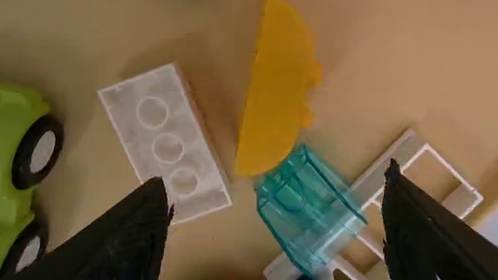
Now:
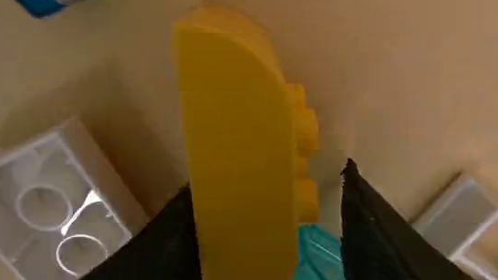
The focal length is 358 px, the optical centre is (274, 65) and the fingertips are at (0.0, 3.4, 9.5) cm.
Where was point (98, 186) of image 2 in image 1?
[188, 101]
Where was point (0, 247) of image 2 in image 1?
[121, 136]
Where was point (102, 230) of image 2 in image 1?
[184, 131]
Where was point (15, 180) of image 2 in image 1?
[137, 93]
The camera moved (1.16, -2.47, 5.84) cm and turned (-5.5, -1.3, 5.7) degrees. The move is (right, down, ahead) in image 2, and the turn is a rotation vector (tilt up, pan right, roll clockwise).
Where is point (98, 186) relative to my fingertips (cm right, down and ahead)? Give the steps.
In image 1: (188, 101)
Lens distortion: small
With the camera's turn undone = (188, 101) rotated by (5.5, 1.3, -5.7) degrees = (199, 74)
Parallax in y = 74 − 186 = -112 px
Pixels from centre = 74 − 65 = 9 px
Depth = (focal length × move down − pixels from centre × move ahead) ÷ parallax = (358 × (-2.47) − 9 × 5.84) ÷ (-112) = (-884.26 − 52.56) ÷ (-112) = -936.82 ÷ (-112) = 8.4 cm
Right of the camera = (x − centre x) × depth ÷ focal length = (98 − 274) × 8.4 ÷ 358 = -4.1 cm
Down from the camera = (y − centre y) × depth ÷ focal length = (186 − 65) × 8.4 ÷ 358 = 2.8 cm
Offset = (right, down, depth) − fingertips = (-4.1, 2.8, 8.4) − (0.0, 3.4, 9.5) = (-4.1, -0.6, -1.1) cm
Between the fingers? maybe
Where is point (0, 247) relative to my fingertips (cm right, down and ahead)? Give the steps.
In image 1: (121, 136)
Lens distortion: small
With the camera's turn undone = (121, 136) rotated by (5.5, 1.3, -5.7) degrees = (139, 114)
Parallax in x = 139 − 0 = 139 px
Pixels from centre = 139 − 274 = -135 px
Depth = (focal length × move right − pixels from centre × move ahead) ÷ parallax = (358 × 1.16 − (-135) × 5.84) ÷ 139 = (415.28 − (-788.4)) ÷ 139 = 1203.68 ÷ 139 = 8.7 cm
Right of the camera = (x − centre x) × depth ÷ focal length = (0 − 274) × 8.7 ÷ 358 = -6.7 cm
Down from the camera = (y − centre y) × depth ÷ focal length = (247 − 65) × 8.7 ÷ 358 = 4.4 cm
Offset = (right, down, depth) − fingertips = (-6.7, 4.4, 8.7) − (0.0, 3.4, 9.5) = (-6.7, 1.0, -0.8) cm
Between the fingers? no
